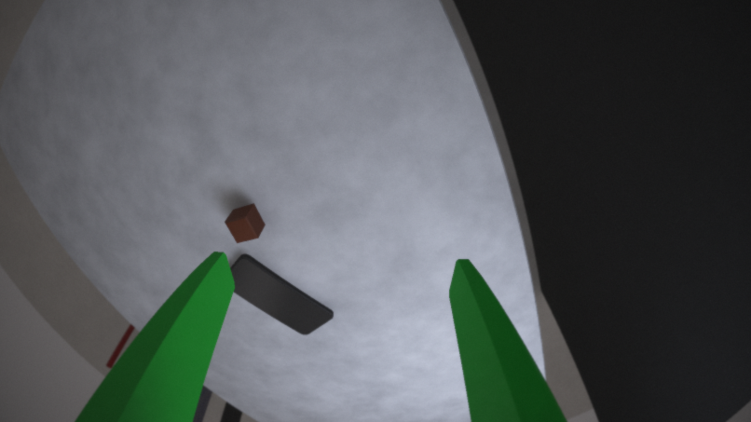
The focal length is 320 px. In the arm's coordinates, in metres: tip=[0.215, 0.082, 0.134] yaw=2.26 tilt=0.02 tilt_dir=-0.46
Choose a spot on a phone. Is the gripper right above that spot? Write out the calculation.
Phone: at (278, 296)
Spot straight below the gripper: (361, 127)
Error right in the image ≈ -0.101 m
Error up in the image ≈ -0.210 m
Image right, in the arm's axes = (cos(yaw), sin(yaw)) = (cos(2.26), sin(2.26)) = (-0.636, 0.772)
Image up, in the arm's axes = (-sin(yaw), cos(yaw)) = (-0.772, -0.636)
Move = error right × image right + error up × image up = -0.101 × (-0.636, 0.772) + (-0.210) × (-0.772, -0.636) = (0.226, 0.056) m
Goal = tip + move = (0.215, 0.082) + (0.226, 0.056) = (0.441, 0.138) m
Length of the move = √(0.226² + 0.056²) = 0.233 m
Lined up (within 0.02 m)? 0.233 ≥ 0.02, so no
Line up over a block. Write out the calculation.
Block: at (245, 224)
Spot straight below the gripper: (361, 127)
Error right in the image ≈ -0.111 m
Error up in the image ≈ -0.090 m
Image right, in the arm's axes = (cos(yaw), sin(yaw)) = (cos(2.26), sin(2.26)) = (-0.636, 0.772)
Image up, in the arm's axes = (-sin(yaw), cos(yaw)) = (-0.772, -0.636)
Move = error right × image right + error up × image up = -0.111 × (-0.636, 0.772) + (-0.090) × (-0.772, -0.636) = (0.140, -0.028) m
Goal = tip + move = (0.215, 0.082) + (0.140, -0.028) = (0.355, 0.054) m
Length of the move = √(0.140² + (-0.028)²) = 0.143 m
Lined up already (within 0.02 m)? 0.143 ≥ 0.02, so no
